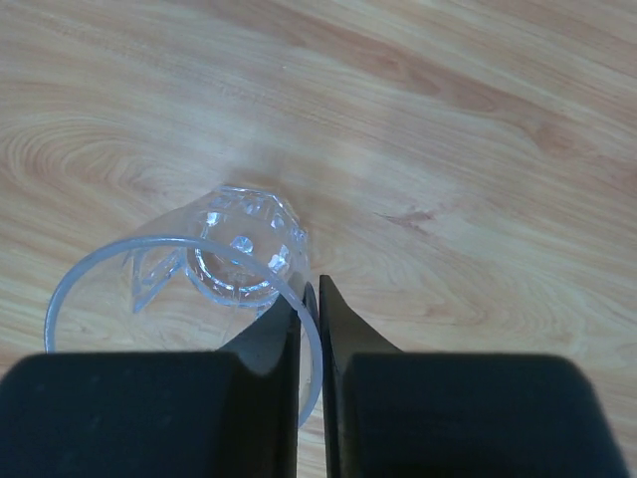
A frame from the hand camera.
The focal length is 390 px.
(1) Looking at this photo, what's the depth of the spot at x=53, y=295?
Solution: 207 mm
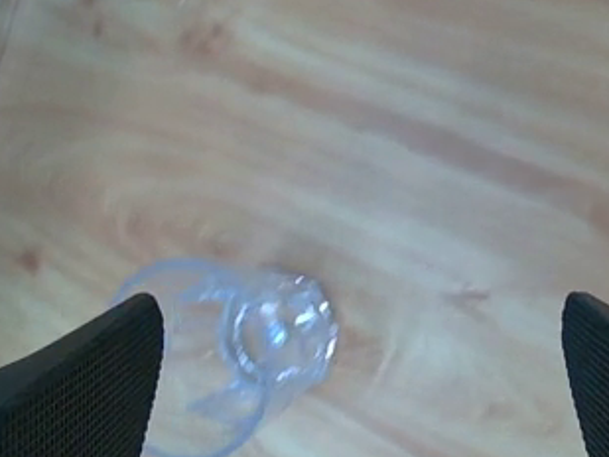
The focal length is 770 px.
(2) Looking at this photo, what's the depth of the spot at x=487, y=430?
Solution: 353 mm
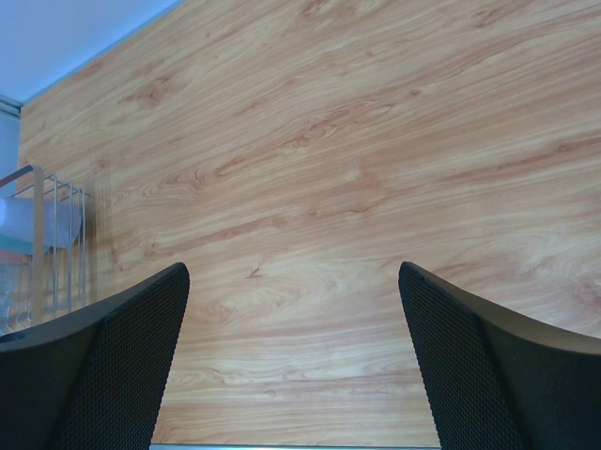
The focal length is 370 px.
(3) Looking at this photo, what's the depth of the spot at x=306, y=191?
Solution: 458 mm
